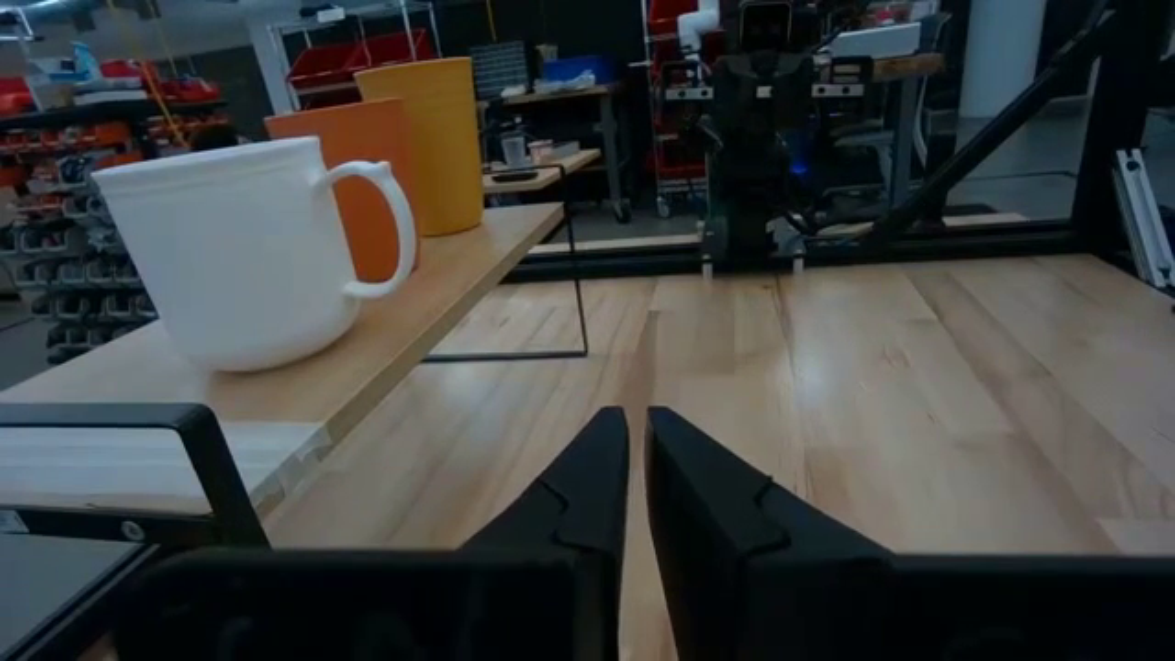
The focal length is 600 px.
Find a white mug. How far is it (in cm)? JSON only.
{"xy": [226, 212], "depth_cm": 22.5}
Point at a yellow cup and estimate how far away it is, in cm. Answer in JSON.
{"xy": [430, 83], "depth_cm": 41.2}
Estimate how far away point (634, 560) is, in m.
0.333
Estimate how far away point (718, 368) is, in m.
0.522
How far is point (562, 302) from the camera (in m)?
0.720
